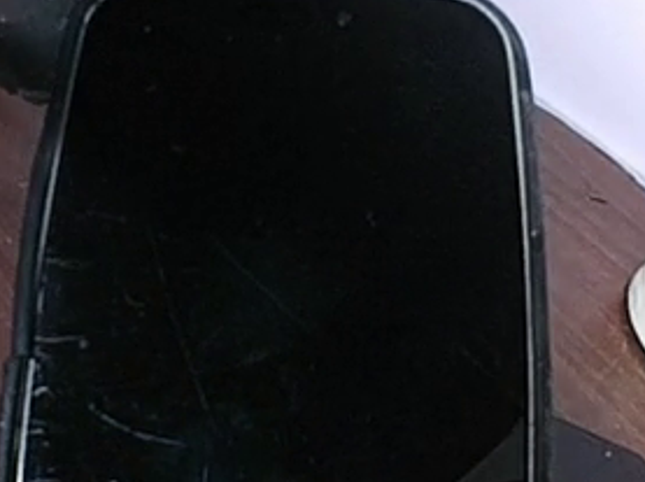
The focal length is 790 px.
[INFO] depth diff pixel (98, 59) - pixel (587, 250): -379 millimetres
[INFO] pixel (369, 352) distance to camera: 100 millimetres
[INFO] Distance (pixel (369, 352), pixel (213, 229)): 26 millimetres
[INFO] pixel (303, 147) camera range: 107 millimetres
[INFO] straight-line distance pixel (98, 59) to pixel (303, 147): 33 millimetres
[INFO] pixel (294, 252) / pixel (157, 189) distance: 20 millimetres
